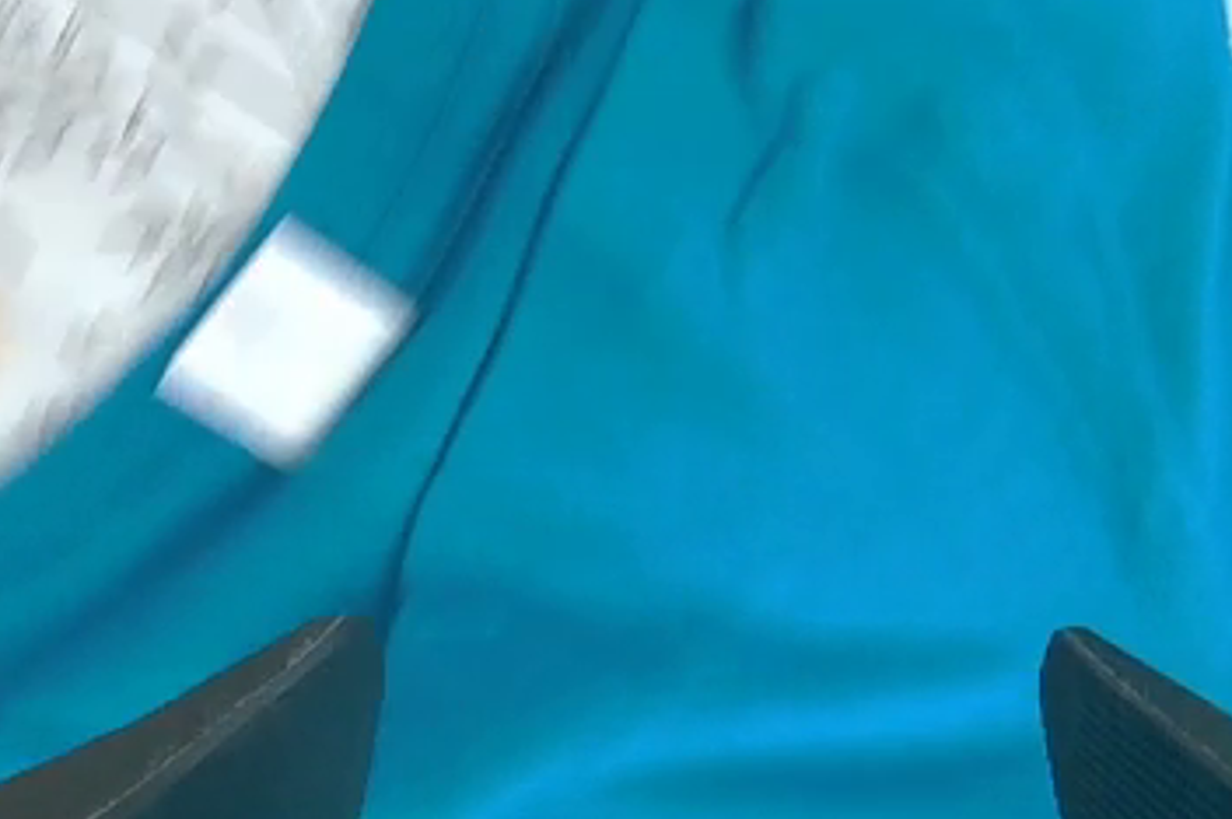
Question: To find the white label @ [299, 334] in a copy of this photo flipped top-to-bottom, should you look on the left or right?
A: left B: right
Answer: A

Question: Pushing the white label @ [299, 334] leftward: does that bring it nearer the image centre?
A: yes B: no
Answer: B

